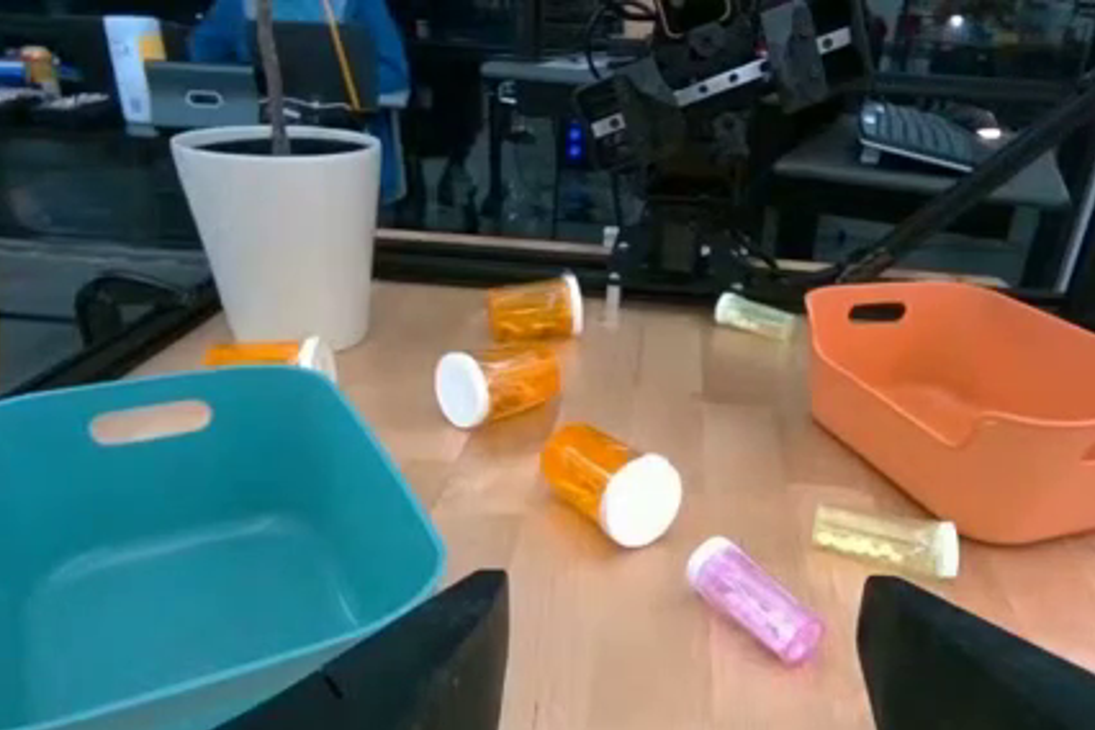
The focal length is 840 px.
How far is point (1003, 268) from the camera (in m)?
1.10
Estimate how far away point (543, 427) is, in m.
0.54
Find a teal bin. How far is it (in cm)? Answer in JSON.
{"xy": [186, 561], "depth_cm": 38.6}
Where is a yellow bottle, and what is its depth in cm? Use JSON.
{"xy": [615, 479], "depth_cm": 41.0}
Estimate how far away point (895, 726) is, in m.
0.10
